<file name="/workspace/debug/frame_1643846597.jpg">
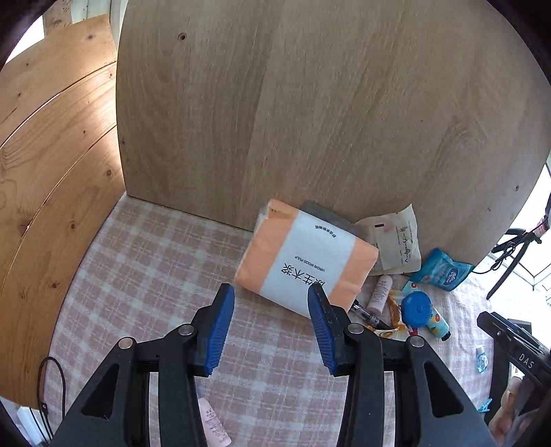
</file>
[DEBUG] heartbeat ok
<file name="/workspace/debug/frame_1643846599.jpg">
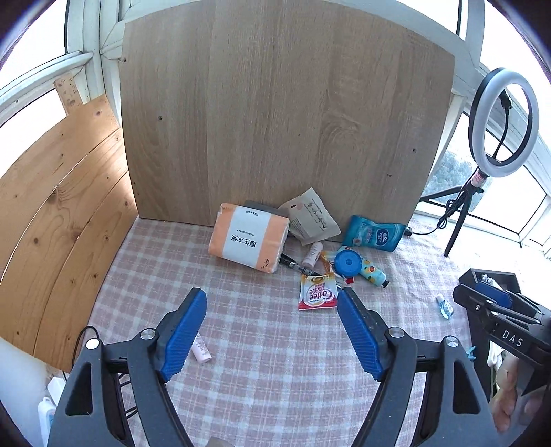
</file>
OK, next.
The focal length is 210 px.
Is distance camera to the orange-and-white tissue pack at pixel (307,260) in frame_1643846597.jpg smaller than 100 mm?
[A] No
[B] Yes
[A]
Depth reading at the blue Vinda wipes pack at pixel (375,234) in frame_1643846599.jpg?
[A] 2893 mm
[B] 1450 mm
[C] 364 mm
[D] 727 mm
[C]
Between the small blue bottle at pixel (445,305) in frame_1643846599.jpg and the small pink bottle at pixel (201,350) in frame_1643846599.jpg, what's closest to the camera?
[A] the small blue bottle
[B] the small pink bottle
[B]
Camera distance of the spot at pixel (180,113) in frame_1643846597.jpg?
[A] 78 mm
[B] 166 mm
[B]
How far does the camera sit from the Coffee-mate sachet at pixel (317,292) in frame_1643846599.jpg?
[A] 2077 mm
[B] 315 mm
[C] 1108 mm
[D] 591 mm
[B]
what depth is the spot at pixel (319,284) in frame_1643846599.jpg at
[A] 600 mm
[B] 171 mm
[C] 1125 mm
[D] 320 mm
[D]
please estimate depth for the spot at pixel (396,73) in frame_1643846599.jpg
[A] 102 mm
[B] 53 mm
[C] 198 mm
[C]
